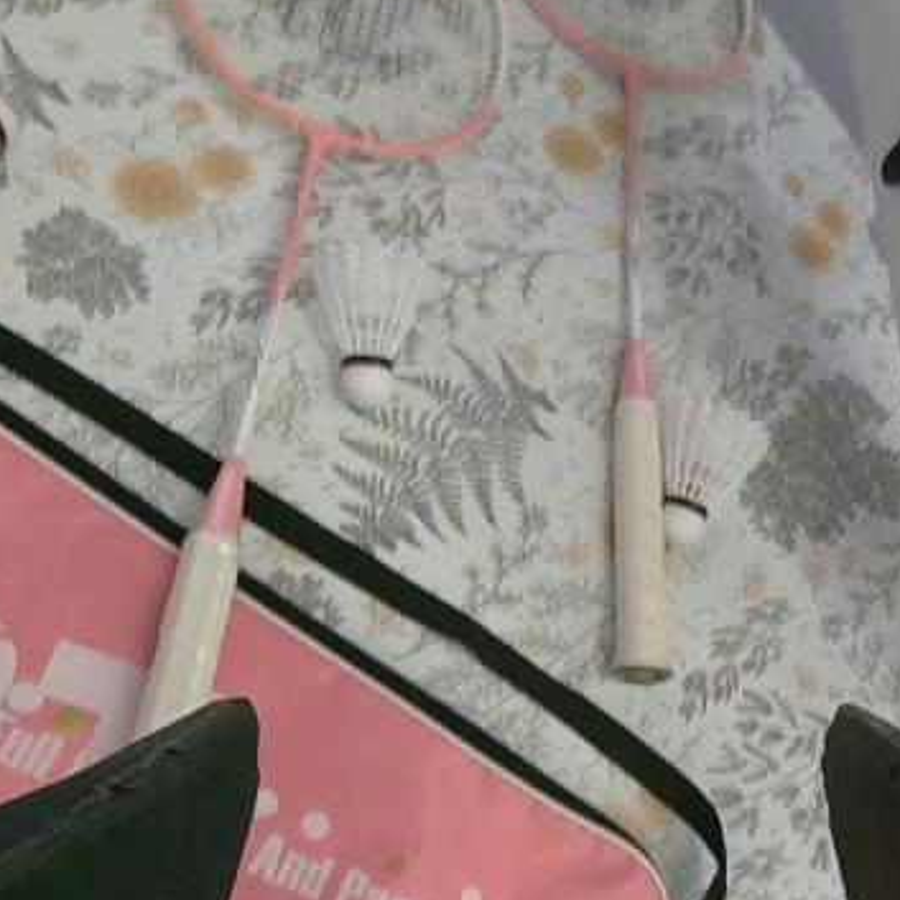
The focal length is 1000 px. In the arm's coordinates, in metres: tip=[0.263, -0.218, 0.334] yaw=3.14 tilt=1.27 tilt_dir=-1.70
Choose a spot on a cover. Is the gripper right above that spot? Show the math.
Cover: at (8, 763)
Spot straight below the gripper: (264, 887)
Error right in the image: about -0.105 m
Error up in the image: about 0.043 m
Image right, in the arm's axes = (cos(yaw), sin(yaw)) = (cos(3.14), sin(3.14)) = (-1.000, 0.002)
Image up, in the arm's axes = (-sin(yaw), cos(yaw)) = (-0.002, -1.000)
Move = error right * image right + error up * image up = -0.105 * (-1.000, 0.002) + 0.043 * (-0.002, -1.000) = (0.105, -0.043) m
Target = tip + move = (0.263, -0.218) + (0.105, -0.043) = (0.368, -0.261) m
Length of the move = sqrt(0.105^2 + (-0.043)^2) = 0.113 m
Lined up (within 0.02 m)? 0.113 >= 0.02, so no
